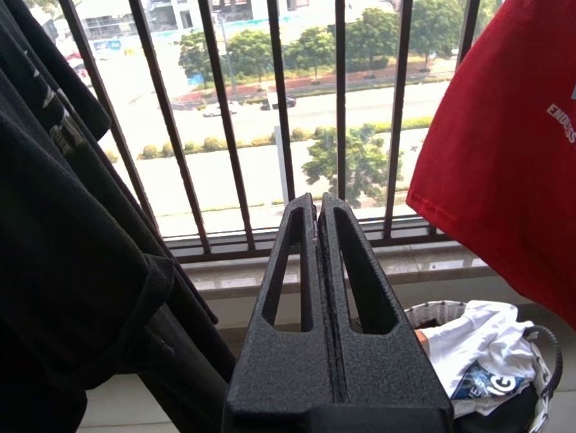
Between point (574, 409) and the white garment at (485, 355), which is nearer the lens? The white garment at (485, 355) is nearer the lens.
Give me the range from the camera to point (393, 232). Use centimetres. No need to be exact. I'd say 121 cm.
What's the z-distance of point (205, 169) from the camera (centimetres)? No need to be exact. Around 110 cm.
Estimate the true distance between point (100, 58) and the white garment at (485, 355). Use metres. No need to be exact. They're about 1.06 m apart.
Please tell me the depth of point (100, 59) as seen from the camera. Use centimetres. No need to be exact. Close to 91 cm.
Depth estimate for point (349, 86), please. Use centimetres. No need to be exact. That's 96 cm.
